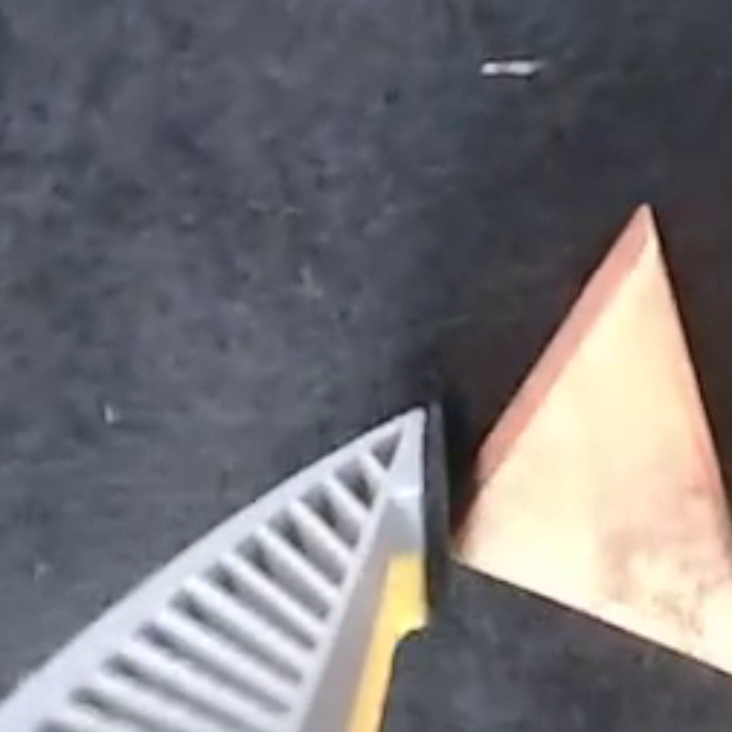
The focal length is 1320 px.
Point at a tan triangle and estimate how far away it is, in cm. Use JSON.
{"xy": [608, 535], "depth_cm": 11.2}
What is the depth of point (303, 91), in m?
0.101
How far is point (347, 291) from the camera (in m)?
0.109
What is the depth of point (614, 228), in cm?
10.6
